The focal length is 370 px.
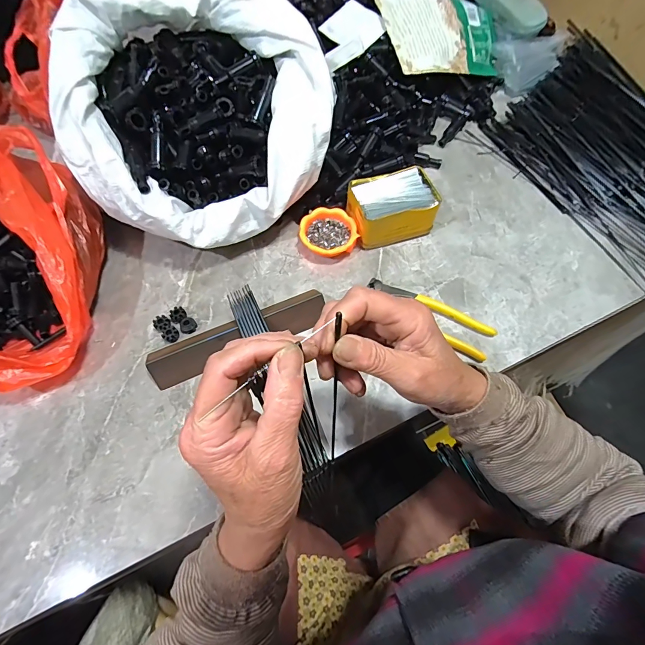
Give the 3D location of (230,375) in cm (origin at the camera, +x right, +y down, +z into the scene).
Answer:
(-5.1, 2.9, 20.2)

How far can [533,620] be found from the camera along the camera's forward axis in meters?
0.233

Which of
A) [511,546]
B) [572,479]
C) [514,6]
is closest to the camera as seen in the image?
[511,546]

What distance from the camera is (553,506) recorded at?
333 mm

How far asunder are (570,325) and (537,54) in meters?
0.608

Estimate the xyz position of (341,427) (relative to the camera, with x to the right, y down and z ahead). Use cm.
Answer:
(2.2, 11.7, 40.6)

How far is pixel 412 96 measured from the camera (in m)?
0.626

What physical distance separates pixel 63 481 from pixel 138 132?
0.403 metres

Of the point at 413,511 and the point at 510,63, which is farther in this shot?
the point at 510,63

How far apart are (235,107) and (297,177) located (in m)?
0.123

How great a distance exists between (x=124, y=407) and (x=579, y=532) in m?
0.460

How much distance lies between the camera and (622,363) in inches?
50.52

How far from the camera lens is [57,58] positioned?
0.421 metres

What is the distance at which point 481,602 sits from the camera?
0.258 m

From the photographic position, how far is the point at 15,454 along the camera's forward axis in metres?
0.391

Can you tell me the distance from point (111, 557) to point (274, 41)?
61.5 cm

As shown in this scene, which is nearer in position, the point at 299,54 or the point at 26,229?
the point at 26,229

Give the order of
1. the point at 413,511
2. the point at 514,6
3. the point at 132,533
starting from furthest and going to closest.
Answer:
the point at 514,6
the point at 413,511
the point at 132,533

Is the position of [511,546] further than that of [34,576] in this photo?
No

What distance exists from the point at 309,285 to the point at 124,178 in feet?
0.807

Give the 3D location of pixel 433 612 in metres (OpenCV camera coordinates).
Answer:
(0.079, 0.209, 0.263)

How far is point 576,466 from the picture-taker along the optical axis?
0.317 metres

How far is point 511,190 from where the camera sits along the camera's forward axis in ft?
1.910
